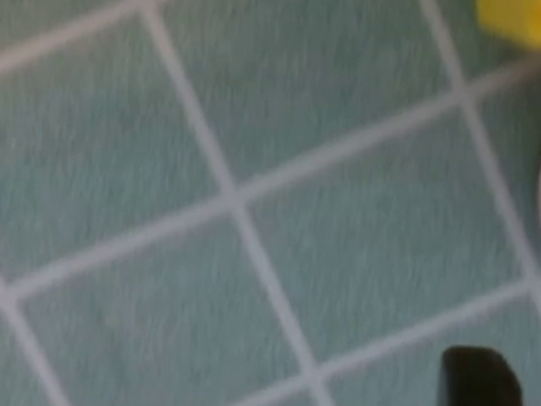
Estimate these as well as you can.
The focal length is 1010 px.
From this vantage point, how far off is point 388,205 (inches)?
8.0 inches
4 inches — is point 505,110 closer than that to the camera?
nope
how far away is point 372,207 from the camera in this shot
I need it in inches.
8.0 inches
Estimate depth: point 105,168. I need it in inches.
8.0 inches
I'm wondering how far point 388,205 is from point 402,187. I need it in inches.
0.2 inches
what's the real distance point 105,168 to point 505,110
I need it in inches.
3.2 inches
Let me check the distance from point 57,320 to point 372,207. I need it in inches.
2.7 inches
